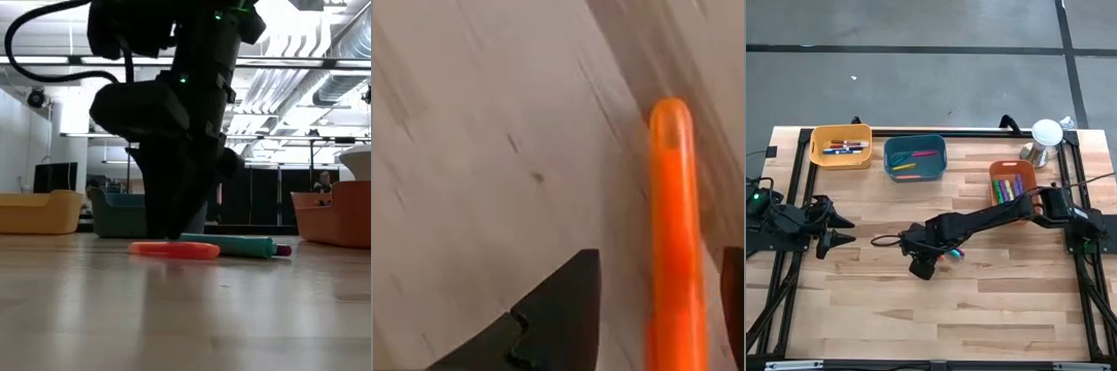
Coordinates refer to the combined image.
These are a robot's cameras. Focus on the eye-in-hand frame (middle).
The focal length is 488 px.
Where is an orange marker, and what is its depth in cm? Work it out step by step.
Position in the image: (674, 274)
Edges: (653, 275), (704, 275)
Size in pixels = 704 - 653 = 51 px
True size ≈ 1.3 cm
Distance = focal length · true size / size in pixels = 488 · 1.3 / 51 = 12.4 cm
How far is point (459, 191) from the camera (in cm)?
12.6
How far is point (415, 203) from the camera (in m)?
0.13
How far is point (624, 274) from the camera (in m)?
0.13
